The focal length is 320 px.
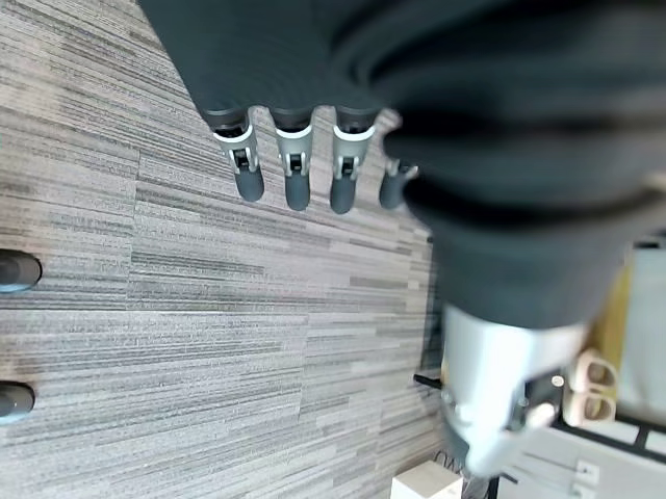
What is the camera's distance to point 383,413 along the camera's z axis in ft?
3.852

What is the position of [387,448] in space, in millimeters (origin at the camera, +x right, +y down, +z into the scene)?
(166, 662, 1207)

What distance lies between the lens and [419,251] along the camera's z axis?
4.140 ft

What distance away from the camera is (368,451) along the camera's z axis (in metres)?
1.128

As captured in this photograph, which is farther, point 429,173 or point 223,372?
point 223,372

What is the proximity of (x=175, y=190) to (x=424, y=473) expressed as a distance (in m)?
1.282

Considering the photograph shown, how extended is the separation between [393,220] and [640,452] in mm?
1004

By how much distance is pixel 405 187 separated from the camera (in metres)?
0.070

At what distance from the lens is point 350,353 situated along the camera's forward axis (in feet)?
3.346

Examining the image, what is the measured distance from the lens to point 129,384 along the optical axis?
591 millimetres

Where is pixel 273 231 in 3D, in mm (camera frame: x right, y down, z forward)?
(-167, -93, 780)

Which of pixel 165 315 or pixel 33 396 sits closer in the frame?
pixel 33 396

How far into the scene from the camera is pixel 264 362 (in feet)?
2.621

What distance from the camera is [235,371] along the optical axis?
745mm

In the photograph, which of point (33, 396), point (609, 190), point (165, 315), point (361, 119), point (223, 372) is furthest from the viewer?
point (223, 372)

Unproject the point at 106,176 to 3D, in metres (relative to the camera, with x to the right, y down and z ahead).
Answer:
(-0.393, -0.156, 0.538)

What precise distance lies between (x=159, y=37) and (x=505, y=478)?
2280mm

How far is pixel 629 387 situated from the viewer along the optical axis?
1029mm

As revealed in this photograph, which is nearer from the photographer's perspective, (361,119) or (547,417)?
(547,417)

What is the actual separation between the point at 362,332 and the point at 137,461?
65.2 centimetres

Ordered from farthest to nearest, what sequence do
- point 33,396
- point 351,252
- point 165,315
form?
point 351,252
point 165,315
point 33,396

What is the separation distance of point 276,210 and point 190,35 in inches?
29.06

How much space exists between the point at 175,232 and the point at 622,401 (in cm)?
137.1
